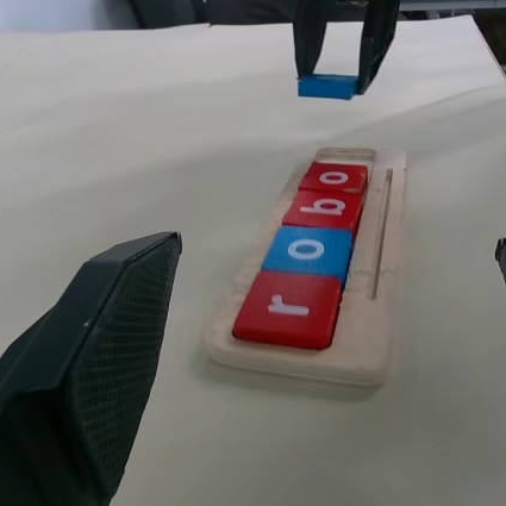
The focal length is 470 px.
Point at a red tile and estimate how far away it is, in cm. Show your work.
Pixel: (289, 310)
Edges: (244, 303), (338, 315)
Apparent size = √((338 − 244)² + (315 − 303)²) = 95 px
True size ≈ 3.0 cm
Distance from the camera = focal length × true size ÷ apparent size = 470 × 3.0 ÷ 95 = 14.8 cm
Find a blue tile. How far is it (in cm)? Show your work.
Pixel: (303, 250)
Edges: (272, 244), (349, 257)
Apparent size = √((349 − 272)² + (257 − 244)²) = 78 px
True size ≈ 2.9 cm
Distance from the camera = focal length × true size ÷ apparent size = 470 × 2.9 ÷ 78 = 17.5 cm
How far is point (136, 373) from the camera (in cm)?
7.3
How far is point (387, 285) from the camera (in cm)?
15.9
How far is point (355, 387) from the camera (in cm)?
13.5
